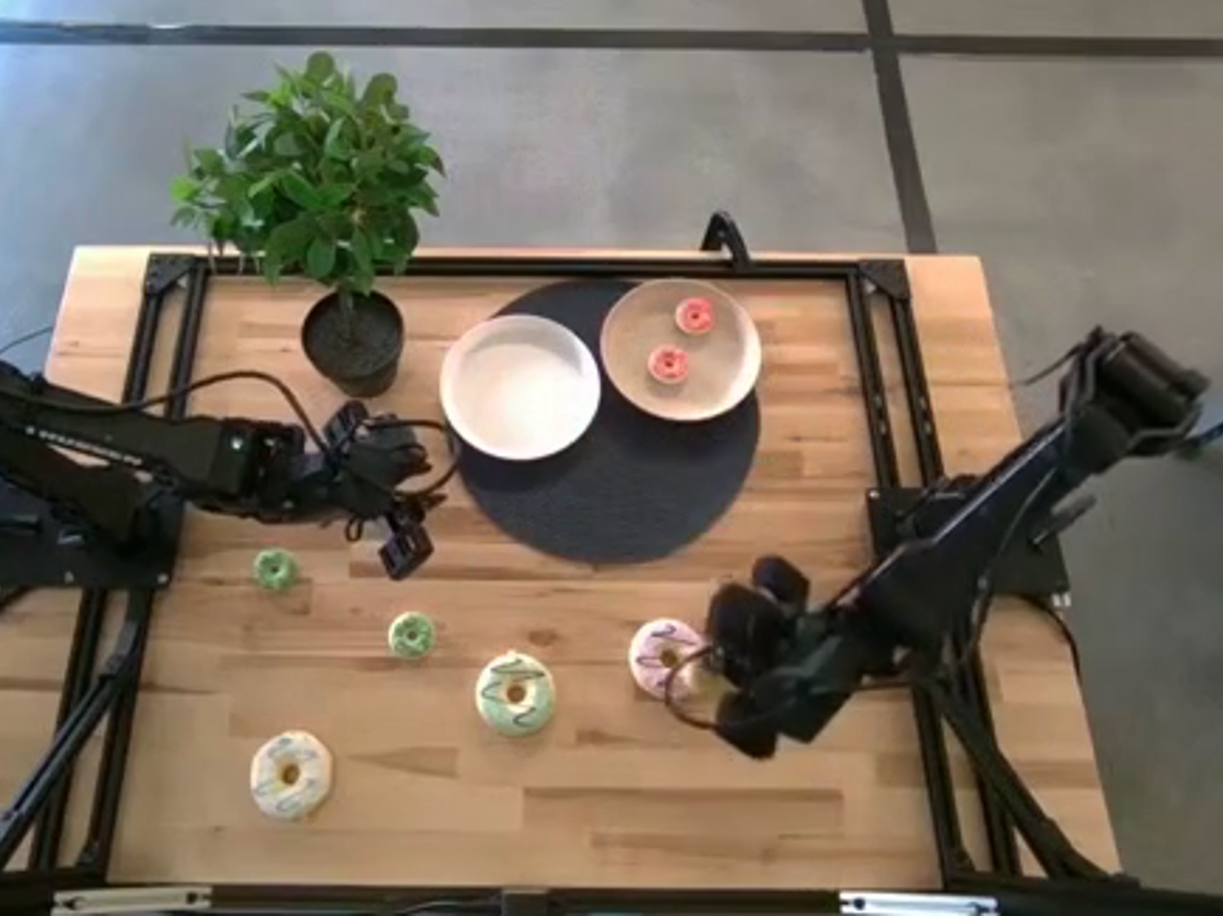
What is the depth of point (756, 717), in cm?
79.5
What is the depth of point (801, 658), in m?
0.714
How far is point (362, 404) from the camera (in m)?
0.896
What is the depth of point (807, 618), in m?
0.789
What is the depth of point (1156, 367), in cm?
68.5
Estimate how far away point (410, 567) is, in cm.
83.5
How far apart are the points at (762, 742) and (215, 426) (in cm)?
54.5
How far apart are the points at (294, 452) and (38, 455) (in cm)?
25.6
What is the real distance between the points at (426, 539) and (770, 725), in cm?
35.1
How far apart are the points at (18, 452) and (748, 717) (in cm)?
68.8
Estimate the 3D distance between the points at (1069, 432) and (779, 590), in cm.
29.7
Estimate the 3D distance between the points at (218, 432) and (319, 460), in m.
0.093
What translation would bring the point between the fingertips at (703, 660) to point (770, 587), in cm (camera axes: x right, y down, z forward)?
5.4, -8.5, -5.2
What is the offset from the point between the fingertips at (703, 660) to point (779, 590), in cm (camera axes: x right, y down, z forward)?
6.2, -8.2, -5.2
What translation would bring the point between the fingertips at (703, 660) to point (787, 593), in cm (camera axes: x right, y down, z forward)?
7.1, -7.8, -4.7
